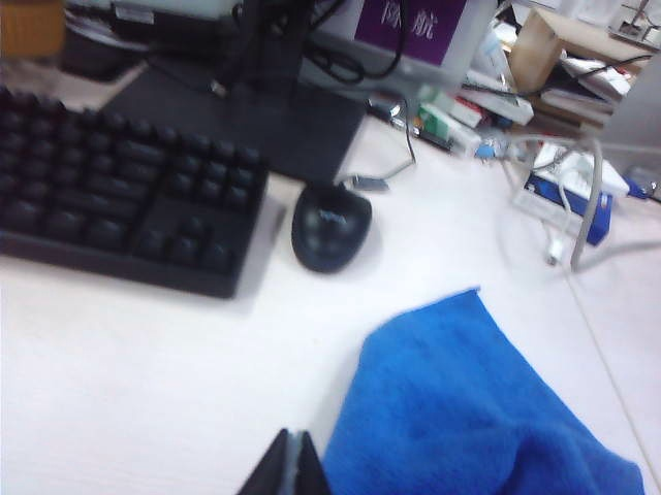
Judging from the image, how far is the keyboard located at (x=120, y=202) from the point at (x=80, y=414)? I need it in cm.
13.3 centimetres
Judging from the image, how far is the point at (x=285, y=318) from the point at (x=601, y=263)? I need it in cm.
34.1 centimetres
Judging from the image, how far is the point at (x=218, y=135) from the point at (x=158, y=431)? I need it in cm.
29.2 centimetres
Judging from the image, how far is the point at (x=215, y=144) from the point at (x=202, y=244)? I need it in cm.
10.5 centimetres
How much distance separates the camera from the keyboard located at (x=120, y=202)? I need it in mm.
302 millimetres
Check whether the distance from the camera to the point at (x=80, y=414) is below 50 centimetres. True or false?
true
